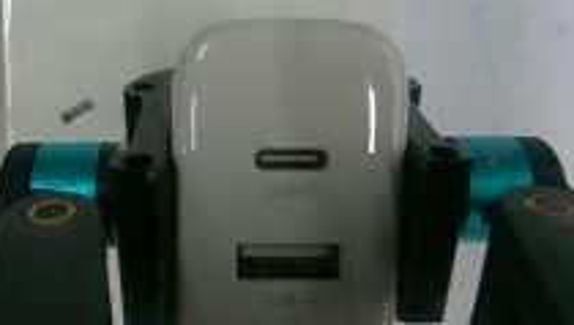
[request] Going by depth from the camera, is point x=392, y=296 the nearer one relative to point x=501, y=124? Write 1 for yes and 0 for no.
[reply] 1
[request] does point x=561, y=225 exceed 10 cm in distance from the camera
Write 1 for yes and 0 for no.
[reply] 0
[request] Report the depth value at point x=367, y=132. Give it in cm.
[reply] 9.2
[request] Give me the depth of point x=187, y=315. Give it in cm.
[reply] 9.5
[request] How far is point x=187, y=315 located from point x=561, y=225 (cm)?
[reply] 5.6
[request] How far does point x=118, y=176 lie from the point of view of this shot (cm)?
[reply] 8.3
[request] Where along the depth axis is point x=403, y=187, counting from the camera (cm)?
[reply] 9.6
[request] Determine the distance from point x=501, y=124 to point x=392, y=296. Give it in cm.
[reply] 9.1
